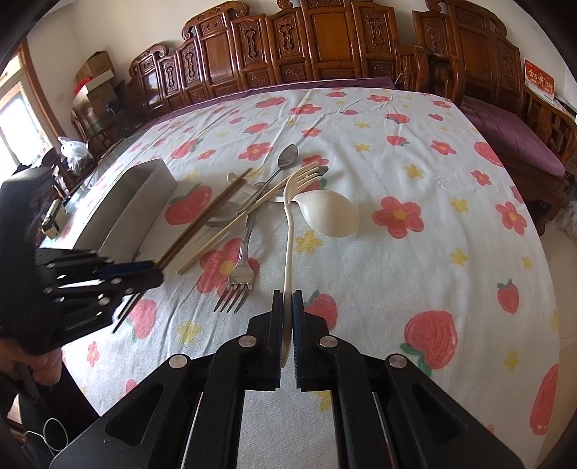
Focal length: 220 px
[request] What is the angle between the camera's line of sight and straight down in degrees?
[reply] 40
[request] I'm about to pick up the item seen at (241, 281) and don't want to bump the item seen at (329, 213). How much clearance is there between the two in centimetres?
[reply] 3.7
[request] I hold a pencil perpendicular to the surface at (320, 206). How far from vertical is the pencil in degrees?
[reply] 16
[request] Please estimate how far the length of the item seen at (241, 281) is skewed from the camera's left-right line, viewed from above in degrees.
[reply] 71
